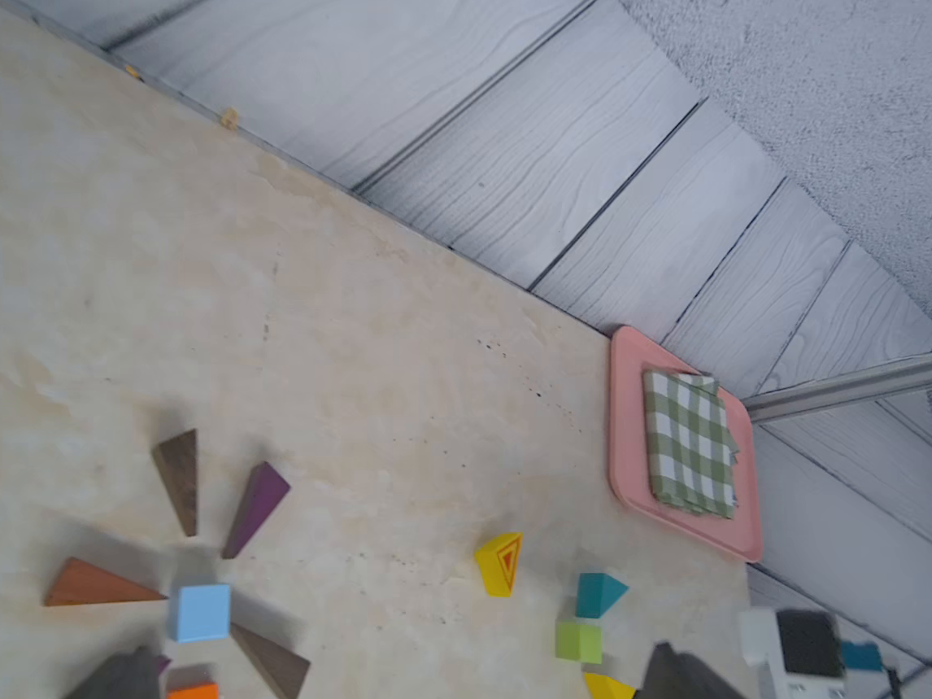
> distance left right from fingers to the yellow triangle block at pixel <499, 553>, in centimetres? Tell me briefly.
About 10.0 centimetres right.
> Where does the light-blue cube at pixel <201, 601> sit, left or right, with respect to the gripper? Tell me briefly.
Left.
> How far in front of the end effector tip, along its axis, is the light-blue cube at pixel <201, 601>, in centimetres? Tell me briefly.
17.4 centimetres more.
> In the direction the gripper is pointing, how far off is the yellow triangle block at pixel <499, 553>, in centimetres? Tell me briefly.
Still 29.5 centimetres.
